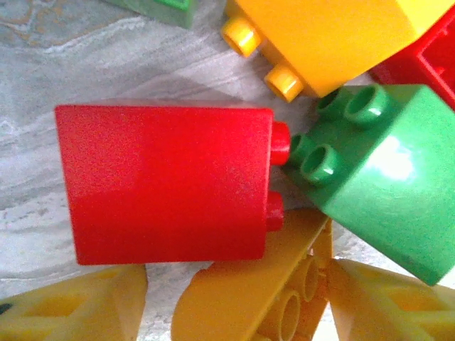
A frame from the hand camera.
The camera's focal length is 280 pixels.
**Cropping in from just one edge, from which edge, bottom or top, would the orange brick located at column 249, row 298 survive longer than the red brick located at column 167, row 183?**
top

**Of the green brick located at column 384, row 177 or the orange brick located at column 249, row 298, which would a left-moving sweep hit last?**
the orange brick

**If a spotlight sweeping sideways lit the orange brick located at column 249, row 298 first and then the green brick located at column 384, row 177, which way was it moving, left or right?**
right

